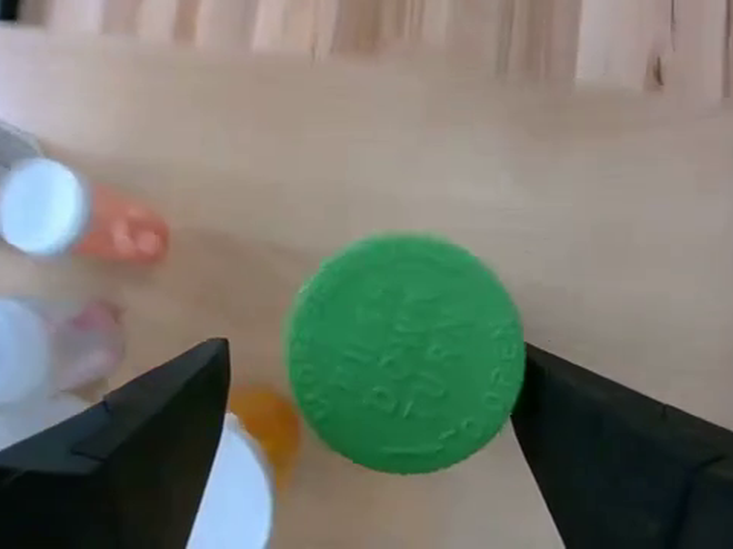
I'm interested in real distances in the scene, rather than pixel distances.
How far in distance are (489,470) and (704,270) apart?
0.11 meters

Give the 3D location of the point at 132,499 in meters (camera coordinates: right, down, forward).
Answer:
(-0.030, 0.029, 0.060)

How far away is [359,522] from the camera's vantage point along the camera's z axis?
0.614 feet

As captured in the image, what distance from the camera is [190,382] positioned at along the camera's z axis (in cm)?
8.0

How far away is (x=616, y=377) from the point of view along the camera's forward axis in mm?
187

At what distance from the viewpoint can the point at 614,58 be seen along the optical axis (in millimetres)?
194

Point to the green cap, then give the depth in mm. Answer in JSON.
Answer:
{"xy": [405, 374], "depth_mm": 80}

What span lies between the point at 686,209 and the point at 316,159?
13.9cm

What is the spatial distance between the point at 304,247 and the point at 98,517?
5.77 inches

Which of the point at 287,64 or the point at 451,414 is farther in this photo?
the point at 287,64

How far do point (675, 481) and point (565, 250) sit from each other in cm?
13.6

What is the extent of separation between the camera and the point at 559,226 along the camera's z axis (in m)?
0.19

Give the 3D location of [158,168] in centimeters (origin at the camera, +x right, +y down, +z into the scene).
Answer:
(-8.6, -4.4, 19.8)

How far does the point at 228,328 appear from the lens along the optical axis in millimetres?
194

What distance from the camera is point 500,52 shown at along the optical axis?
0.642 feet

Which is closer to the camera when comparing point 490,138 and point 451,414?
point 451,414

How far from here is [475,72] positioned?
0.20 meters
